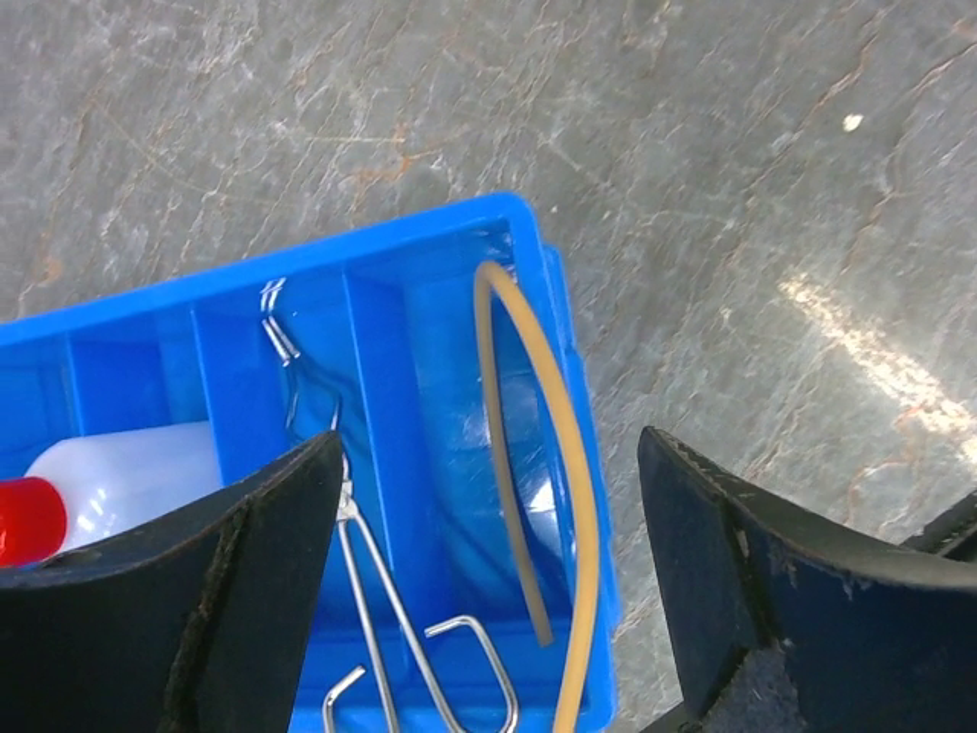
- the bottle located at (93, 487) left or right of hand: left
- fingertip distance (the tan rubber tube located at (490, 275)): 9.3 cm
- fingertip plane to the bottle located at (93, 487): 3.7 cm
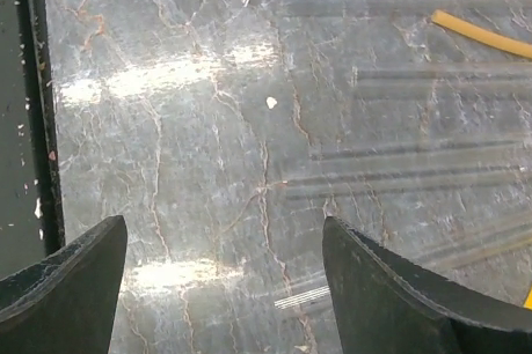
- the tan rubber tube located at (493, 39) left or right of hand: right
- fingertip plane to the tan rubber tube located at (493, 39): 16.1 cm
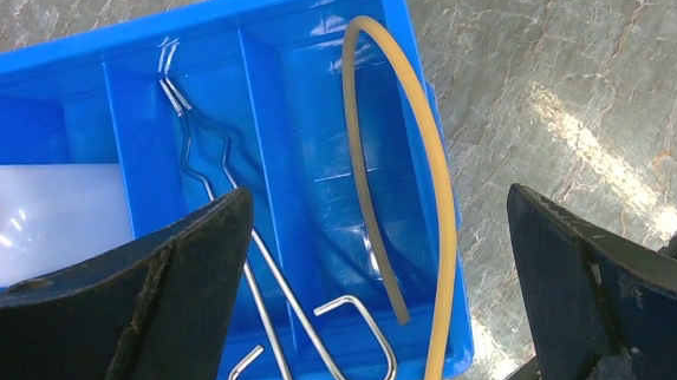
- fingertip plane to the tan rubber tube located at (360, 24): 10.9 cm
